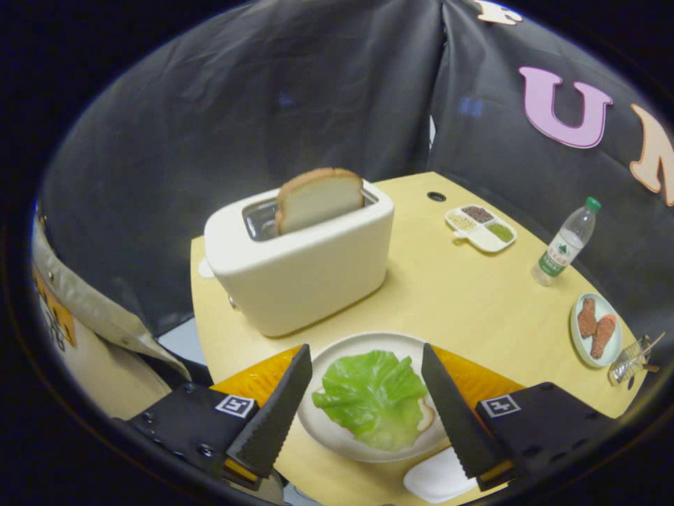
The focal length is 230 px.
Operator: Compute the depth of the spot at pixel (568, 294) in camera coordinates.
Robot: About 11.8 in
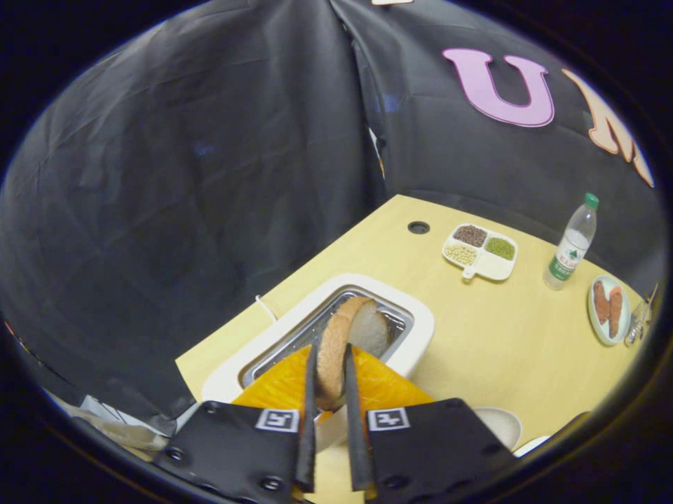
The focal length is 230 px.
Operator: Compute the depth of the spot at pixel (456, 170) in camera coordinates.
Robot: About 22.5 in
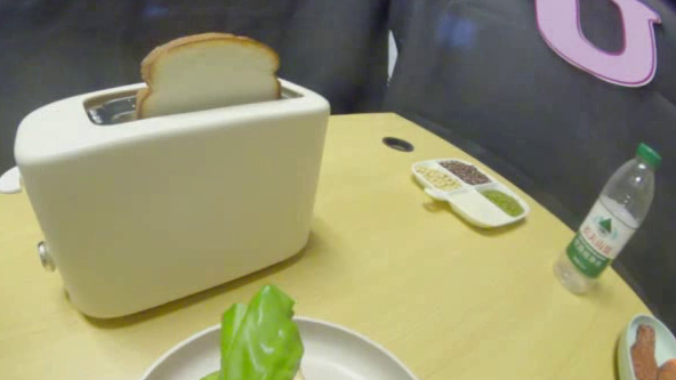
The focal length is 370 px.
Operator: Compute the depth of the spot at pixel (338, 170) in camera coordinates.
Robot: About 20.4 in
